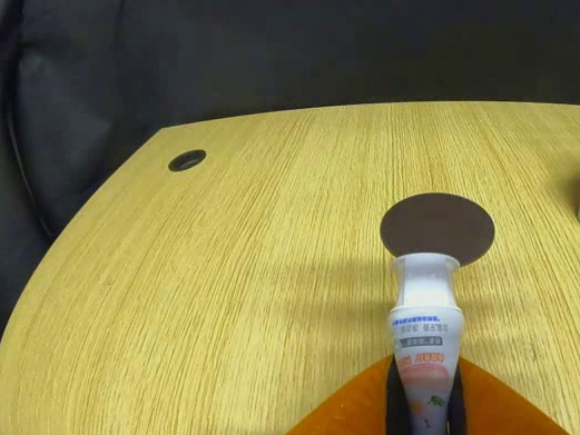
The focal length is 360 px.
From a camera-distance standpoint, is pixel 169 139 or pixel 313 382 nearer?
pixel 313 382

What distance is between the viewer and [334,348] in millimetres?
231

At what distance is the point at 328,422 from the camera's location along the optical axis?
95mm

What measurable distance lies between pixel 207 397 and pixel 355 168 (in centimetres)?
30.7

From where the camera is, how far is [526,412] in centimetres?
7.7

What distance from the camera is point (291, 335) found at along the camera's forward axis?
0.250m

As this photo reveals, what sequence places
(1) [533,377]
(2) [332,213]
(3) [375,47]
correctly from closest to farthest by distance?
(1) [533,377] < (2) [332,213] < (3) [375,47]

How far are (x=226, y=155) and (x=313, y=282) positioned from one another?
0.295 meters

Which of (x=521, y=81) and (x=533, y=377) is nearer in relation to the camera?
(x=533, y=377)

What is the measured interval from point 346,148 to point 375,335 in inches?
11.28

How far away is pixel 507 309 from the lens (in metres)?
0.209

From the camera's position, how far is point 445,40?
43.2 cm

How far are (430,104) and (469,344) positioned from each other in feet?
1.451

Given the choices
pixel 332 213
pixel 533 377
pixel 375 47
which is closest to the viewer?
pixel 533 377

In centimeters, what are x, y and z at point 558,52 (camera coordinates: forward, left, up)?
(36.9, -37.3, 29.7)

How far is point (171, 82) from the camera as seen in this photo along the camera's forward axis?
640 millimetres

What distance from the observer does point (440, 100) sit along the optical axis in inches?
19.73

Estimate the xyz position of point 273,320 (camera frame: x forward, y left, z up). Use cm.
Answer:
(26.5, 1.7, -8.8)

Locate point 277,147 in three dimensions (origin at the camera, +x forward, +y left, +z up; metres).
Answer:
(0.484, 0.021, 0.107)

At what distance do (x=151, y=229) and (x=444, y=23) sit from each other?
0.500 m

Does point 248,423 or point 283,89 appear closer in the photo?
point 248,423

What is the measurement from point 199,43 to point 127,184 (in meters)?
0.299

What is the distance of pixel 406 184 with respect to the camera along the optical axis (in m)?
0.353
